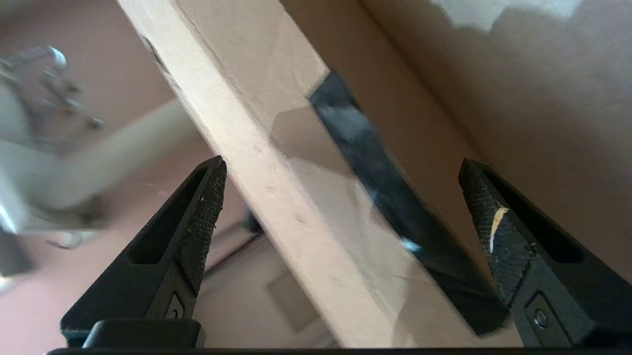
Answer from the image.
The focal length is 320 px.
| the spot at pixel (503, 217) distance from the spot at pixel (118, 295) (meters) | 0.098 |
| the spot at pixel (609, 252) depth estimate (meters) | 0.159 |
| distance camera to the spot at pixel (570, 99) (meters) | 0.133 |
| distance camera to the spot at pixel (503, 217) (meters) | 0.090 |
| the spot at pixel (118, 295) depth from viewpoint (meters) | 0.066 |
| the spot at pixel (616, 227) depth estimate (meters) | 0.148 |
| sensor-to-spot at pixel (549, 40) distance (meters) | 0.126 |
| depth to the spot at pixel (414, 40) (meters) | 0.189 |
